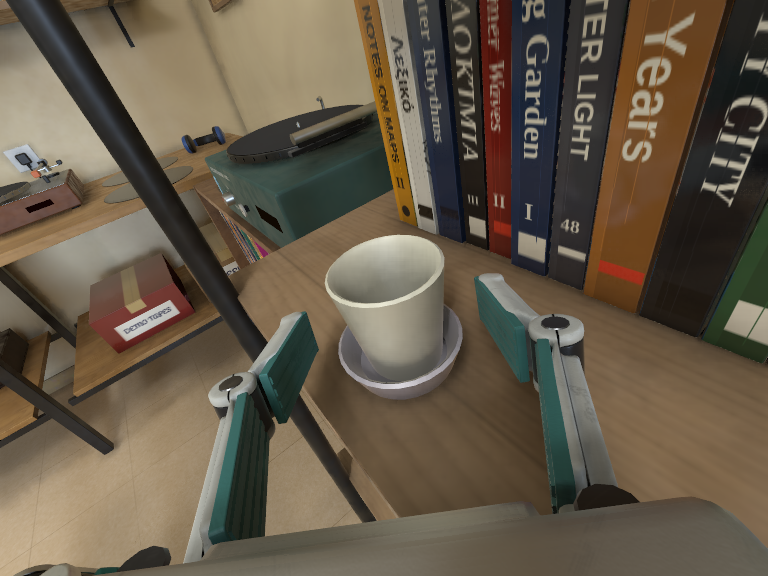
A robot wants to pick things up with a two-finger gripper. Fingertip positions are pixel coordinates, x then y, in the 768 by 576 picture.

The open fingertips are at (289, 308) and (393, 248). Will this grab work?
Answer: No

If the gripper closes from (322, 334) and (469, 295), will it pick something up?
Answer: Yes

